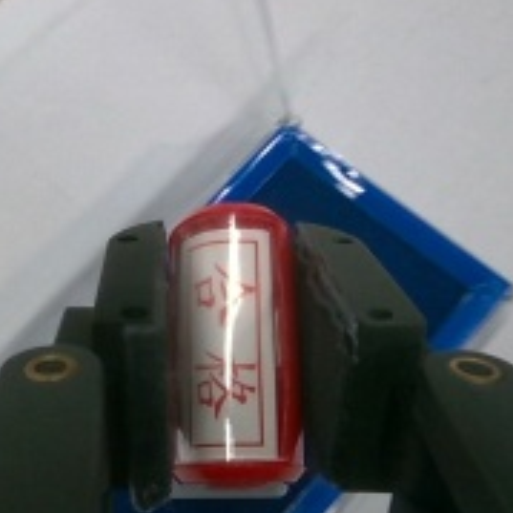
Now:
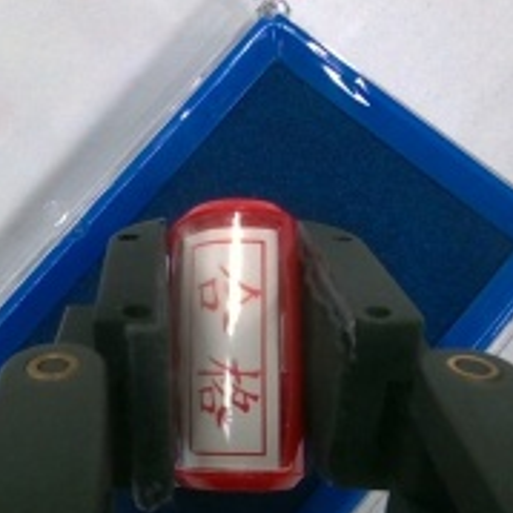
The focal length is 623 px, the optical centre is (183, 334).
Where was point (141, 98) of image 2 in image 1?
[188, 182]
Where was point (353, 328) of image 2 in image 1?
[356, 330]
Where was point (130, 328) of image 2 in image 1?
on the gripper
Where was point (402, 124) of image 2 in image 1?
[383, 204]
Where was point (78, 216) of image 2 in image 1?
hidden
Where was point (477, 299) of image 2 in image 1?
[440, 328]
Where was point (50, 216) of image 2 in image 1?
hidden
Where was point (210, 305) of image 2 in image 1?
moved
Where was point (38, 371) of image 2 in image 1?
on the gripper
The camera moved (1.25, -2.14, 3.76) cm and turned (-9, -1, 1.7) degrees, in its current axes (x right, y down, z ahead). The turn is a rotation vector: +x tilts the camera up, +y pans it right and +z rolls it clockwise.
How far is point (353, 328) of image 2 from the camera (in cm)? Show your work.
Same point in image 1: (356, 330)
Lens distortion: small
Corrected for the turn = (356, 330) rotated by (9, 1, -1.7) degrees = (369, 226)
Shift in y = 226 - 328 = -102 px
Pixels from centre = 226 - 334 = -108 px
Depth = (focal length * move down - pixels from centre * move ahead) / shift = (623 * (-2.14) - (-108) * 3.76) / (-102) = (-1333.22 - (-406.08)) / (-102) = -927.14 / (-102) = 9.1 cm
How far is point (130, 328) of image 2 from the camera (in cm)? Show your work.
Same point in image 1: it moves with the camera, so can't triangulate
Depth by eye ~ 8.3 cm
